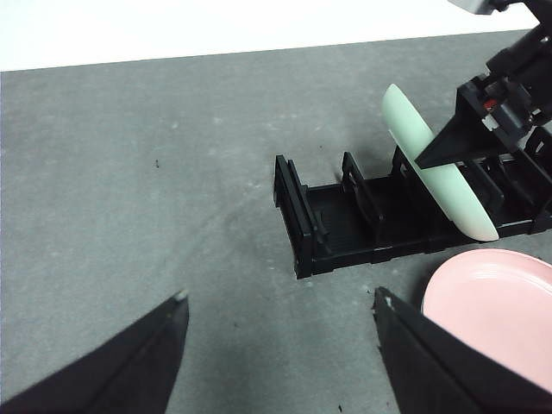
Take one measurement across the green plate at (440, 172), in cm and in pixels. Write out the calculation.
True span ≈ 17.2 cm
Edges: (384, 94), (485, 240)
Apparent span = √((485 - 384)² + (240 - 94)²) = 178 px
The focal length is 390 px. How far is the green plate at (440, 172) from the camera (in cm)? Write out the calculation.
Distance = focal length · true span / apparent span = 390 · 17.2 / 178 = 37.7 cm
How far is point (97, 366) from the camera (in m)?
0.081
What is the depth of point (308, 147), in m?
0.577
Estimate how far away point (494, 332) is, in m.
0.399
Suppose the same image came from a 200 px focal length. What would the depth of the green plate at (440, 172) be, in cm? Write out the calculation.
Distance = focal length · true span / apparent span = 200 · 17.2 / 178 = 19.3 cm
